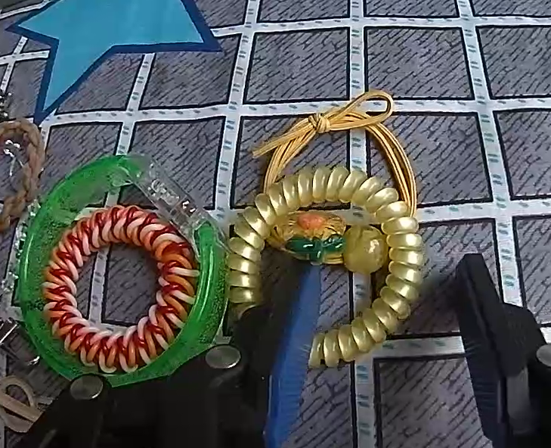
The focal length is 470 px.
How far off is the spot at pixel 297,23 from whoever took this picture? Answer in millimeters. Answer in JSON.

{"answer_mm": 170}

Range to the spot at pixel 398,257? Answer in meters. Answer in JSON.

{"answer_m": 0.122}

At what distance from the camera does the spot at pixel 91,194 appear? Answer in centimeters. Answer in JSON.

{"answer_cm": 15.2}

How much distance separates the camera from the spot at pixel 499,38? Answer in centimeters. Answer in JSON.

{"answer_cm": 14.9}

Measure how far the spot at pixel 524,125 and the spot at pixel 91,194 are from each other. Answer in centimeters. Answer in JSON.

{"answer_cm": 14.8}

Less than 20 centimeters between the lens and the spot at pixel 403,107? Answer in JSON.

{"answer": true}

